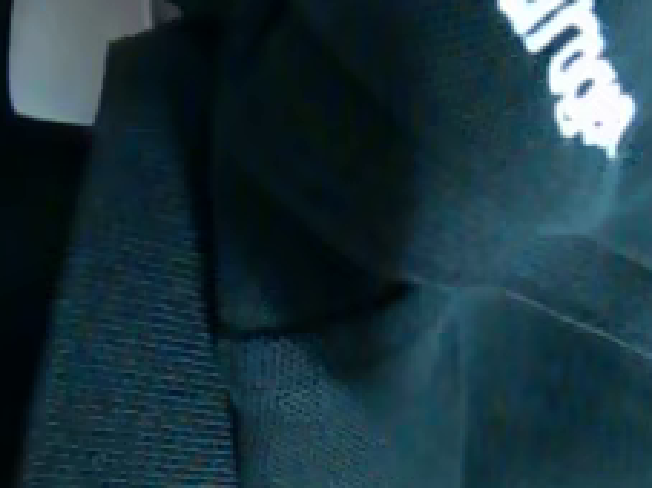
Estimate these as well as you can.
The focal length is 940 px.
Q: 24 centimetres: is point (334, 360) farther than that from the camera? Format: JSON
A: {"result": false}
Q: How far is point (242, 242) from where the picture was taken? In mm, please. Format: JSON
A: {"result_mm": 106}
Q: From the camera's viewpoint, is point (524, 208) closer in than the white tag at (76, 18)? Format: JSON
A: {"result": true}
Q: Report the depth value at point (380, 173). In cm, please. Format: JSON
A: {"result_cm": 9.8}
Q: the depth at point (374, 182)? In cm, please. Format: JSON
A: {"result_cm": 9.9}
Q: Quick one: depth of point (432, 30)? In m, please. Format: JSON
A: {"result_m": 0.092}
